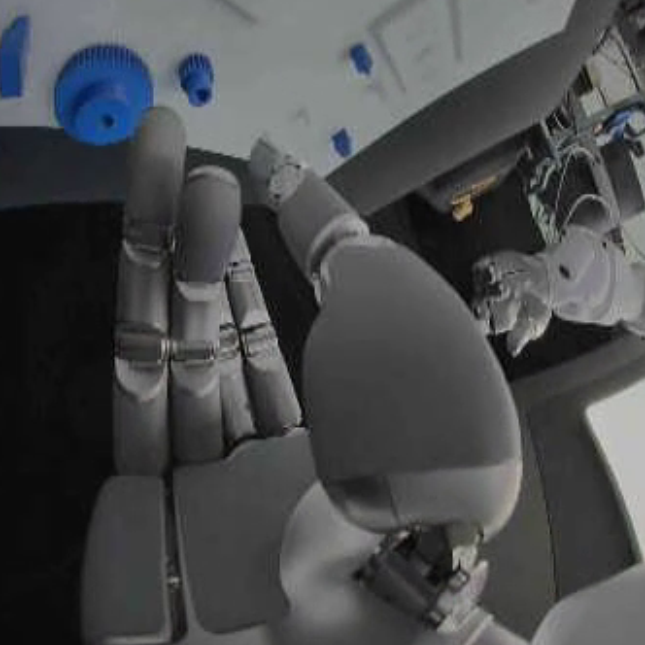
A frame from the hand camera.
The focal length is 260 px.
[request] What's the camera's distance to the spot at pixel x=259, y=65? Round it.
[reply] ~14 cm
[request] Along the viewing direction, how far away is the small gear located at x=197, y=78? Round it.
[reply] ~11 cm
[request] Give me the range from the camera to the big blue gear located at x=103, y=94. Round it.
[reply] ~8 cm
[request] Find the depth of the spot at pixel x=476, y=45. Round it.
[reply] ~17 cm
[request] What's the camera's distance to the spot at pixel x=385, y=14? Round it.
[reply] ~13 cm
